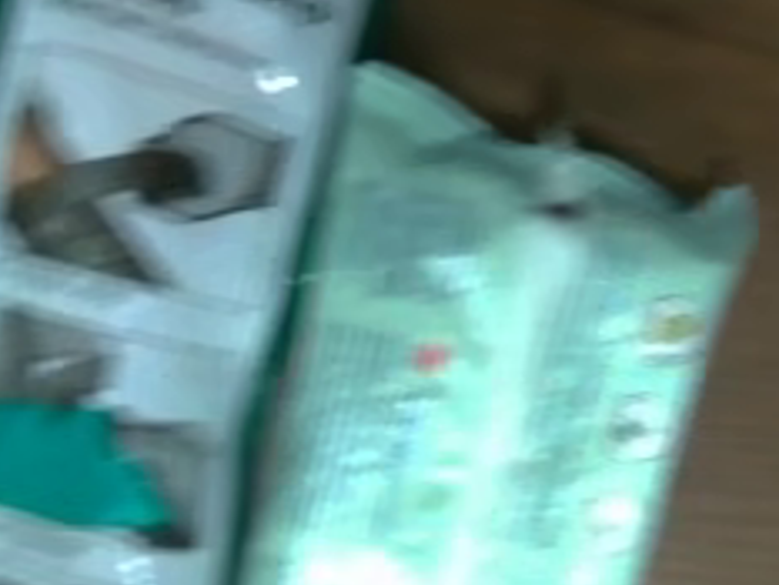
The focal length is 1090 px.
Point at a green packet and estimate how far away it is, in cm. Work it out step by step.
Pixel: (516, 275)
Edge pixels: (292, 384), (665, 489)
Size in pixels = sqrt((665 - 292)^2 + (489 - 384)^2) = 387 px
Real size ≈ 7.4 cm
Distance = focal length * real size / size in pixels = 1090 * 7.4 / 387 = 20.8 cm
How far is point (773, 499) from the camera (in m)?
0.24
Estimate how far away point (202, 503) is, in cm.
20.7
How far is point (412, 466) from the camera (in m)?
0.20
